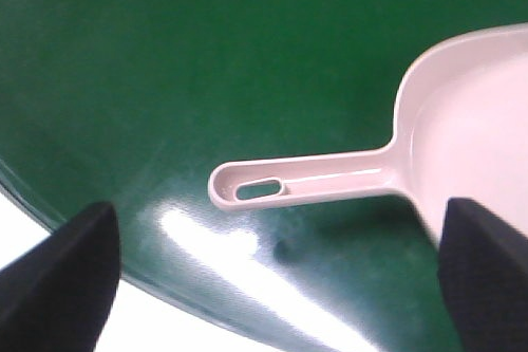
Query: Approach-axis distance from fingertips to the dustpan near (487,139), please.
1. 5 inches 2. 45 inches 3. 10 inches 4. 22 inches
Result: 3. 10 inches
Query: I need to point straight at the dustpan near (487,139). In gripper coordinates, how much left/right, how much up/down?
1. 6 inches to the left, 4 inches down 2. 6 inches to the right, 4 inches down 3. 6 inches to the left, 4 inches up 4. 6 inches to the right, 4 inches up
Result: 2. 6 inches to the right, 4 inches down
